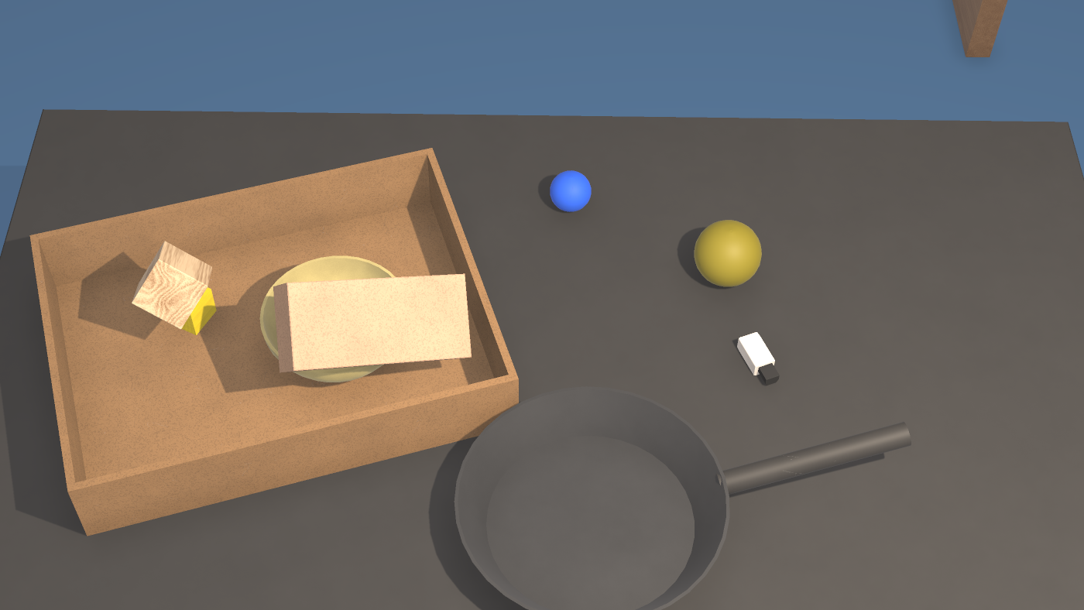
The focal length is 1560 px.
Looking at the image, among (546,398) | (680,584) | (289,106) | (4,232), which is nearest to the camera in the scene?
(680,584)

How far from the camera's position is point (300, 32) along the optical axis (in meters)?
3.080

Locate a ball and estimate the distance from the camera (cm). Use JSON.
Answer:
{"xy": [570, 190], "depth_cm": 159.2}

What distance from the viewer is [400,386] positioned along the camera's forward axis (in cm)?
148.2

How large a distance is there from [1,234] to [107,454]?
1454 mm

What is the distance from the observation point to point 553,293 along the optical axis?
5.109ft

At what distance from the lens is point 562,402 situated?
4.702ft

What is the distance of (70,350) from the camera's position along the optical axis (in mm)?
1505

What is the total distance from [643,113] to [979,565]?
5.564 ft

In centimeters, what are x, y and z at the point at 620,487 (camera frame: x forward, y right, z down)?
(141.4, 7.1, 16.5)

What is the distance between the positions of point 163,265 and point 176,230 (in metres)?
0.130

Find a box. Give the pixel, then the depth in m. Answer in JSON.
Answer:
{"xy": [371, 321], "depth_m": 1.393}

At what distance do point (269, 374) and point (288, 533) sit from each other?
175 mm

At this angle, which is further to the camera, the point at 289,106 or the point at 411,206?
the point at 289,106

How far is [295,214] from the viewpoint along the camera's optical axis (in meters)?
1.579

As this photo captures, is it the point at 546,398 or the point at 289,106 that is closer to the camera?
the point at 546,398

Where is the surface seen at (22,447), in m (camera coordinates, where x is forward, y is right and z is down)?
(1.439, -0.480, 0.132)

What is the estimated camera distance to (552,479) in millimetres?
1419

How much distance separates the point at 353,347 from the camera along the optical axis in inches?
54.48
